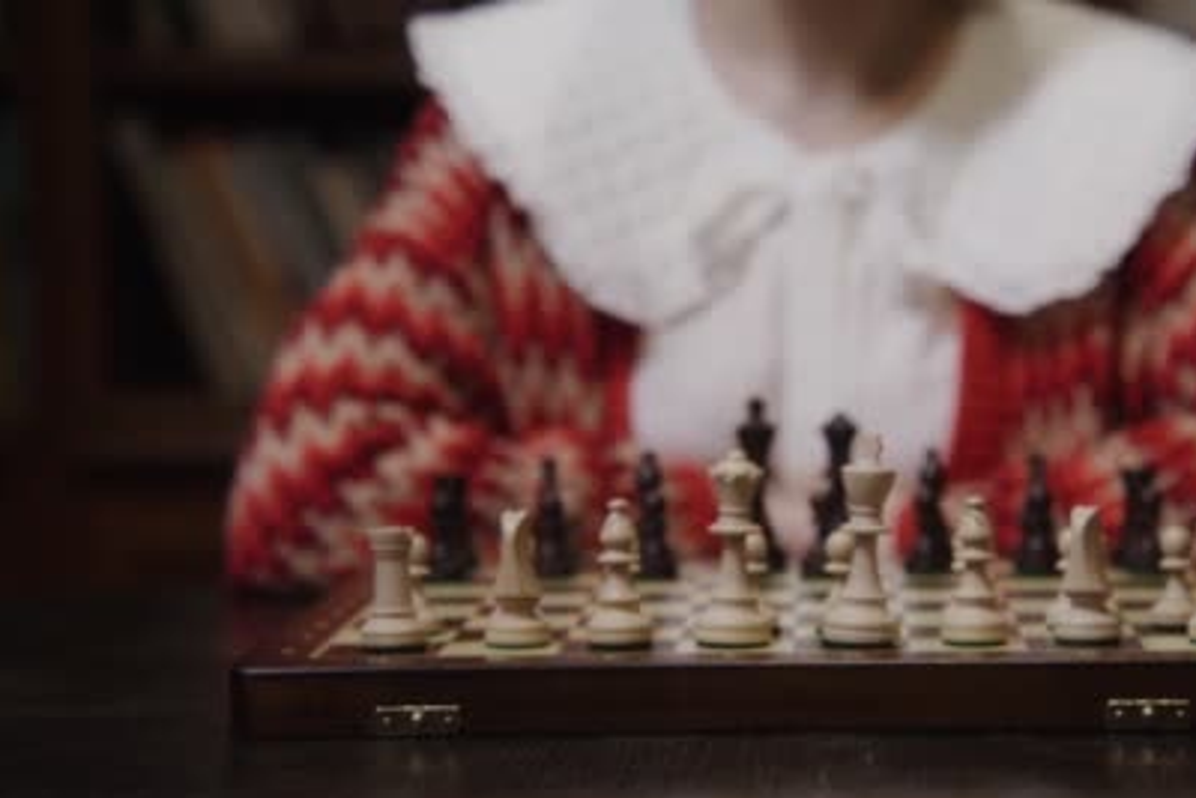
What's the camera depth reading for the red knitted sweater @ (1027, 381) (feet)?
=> approximately 5.8 feet
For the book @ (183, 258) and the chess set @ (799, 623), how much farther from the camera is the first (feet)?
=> approximately 3.4 feet
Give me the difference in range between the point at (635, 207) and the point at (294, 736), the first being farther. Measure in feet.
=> approximately 1.7 feet
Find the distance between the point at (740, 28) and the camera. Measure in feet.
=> approximately 6.0 feet
